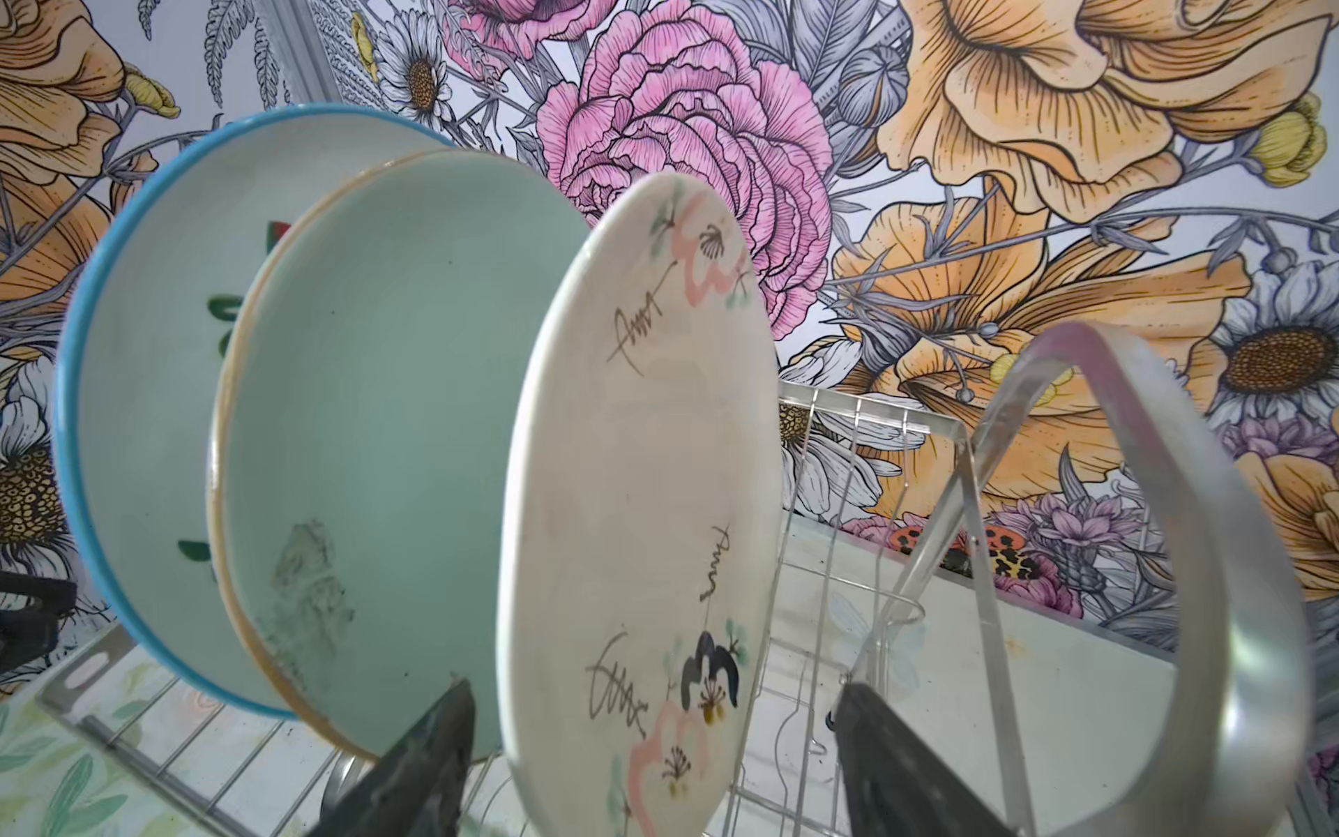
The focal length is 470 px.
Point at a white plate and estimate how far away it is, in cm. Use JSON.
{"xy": [178, 257], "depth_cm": 11.9}
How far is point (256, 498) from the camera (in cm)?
10.6
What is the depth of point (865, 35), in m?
0.355
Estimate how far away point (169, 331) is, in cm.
11.9
